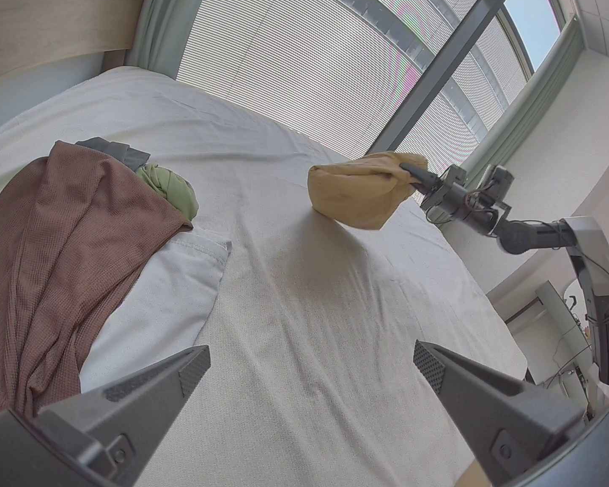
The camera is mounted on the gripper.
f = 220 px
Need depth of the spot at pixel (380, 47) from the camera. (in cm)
97.3 cm
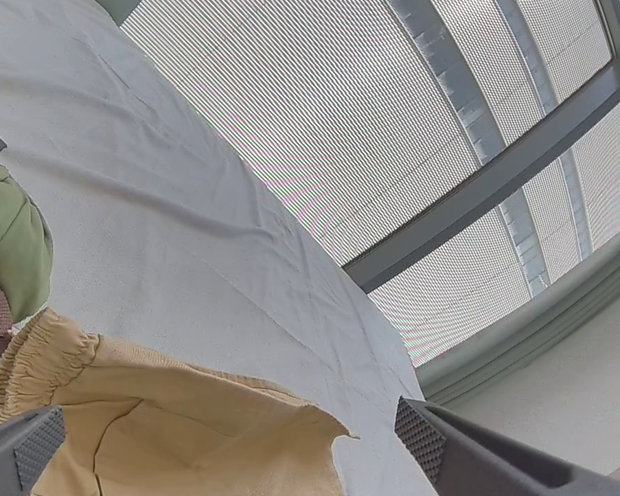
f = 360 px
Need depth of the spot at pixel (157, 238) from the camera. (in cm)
43.3 cm
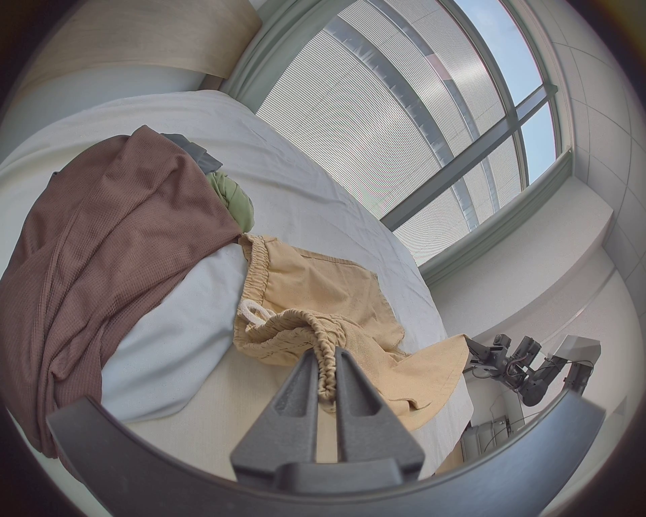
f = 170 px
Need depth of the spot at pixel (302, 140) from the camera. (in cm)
102.4 cm
